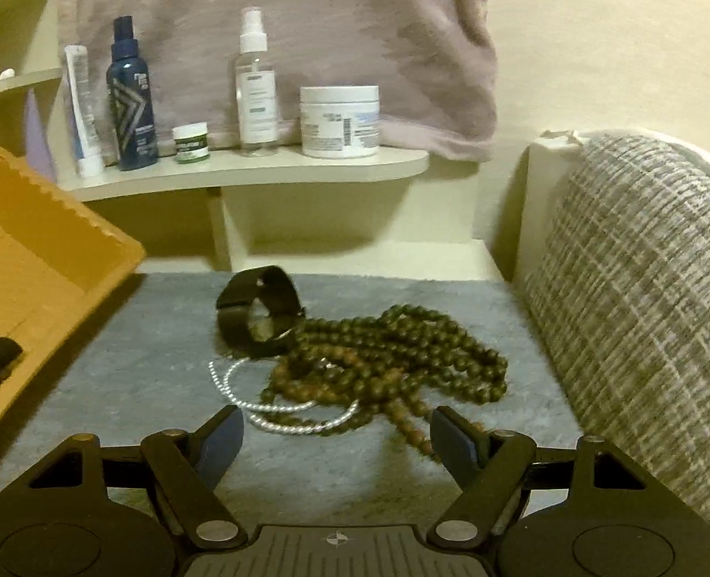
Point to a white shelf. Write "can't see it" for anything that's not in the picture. column 250, row 170
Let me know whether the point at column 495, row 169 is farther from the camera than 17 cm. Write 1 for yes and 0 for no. 1
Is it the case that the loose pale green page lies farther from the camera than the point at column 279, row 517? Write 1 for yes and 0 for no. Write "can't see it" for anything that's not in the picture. can't see it
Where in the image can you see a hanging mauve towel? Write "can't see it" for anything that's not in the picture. column 283, row 20
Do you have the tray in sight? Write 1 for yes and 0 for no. 1
